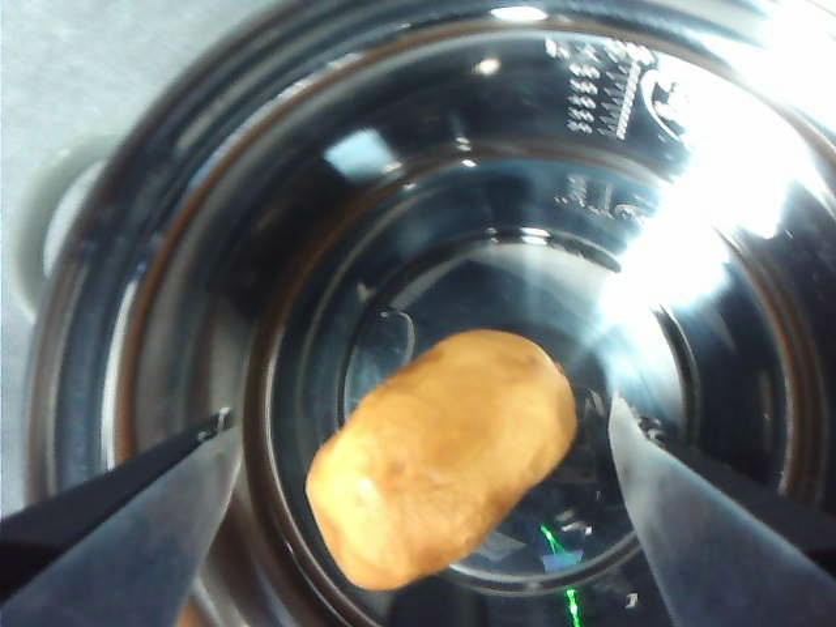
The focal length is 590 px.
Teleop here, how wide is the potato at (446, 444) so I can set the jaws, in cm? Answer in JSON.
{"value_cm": 5.2}
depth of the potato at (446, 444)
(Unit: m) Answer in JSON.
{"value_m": 0.161}
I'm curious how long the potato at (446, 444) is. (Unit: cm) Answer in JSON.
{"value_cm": 8.8}
